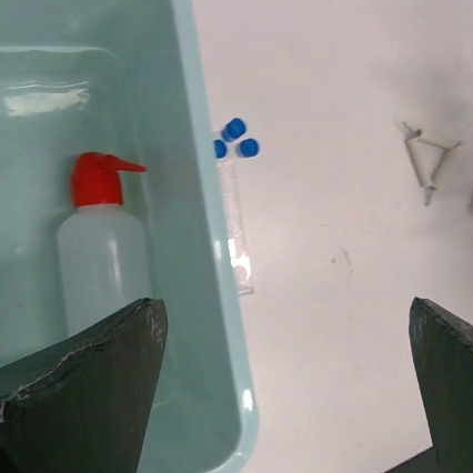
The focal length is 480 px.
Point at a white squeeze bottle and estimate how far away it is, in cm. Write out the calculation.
Position in the image: (102, 237)
Edges: (59, 245), (146, 240)
Span in pixels = sqrt((146 - 59)^2 + (245 - 240)^2) = 87 px
True span: about 5.6 cm
Depth = focal length * true span / span in pixels = 480 * 5.6 / 87 = 30.9 cm
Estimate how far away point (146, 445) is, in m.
0.300
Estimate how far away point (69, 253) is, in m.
0.322
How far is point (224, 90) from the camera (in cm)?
41.5
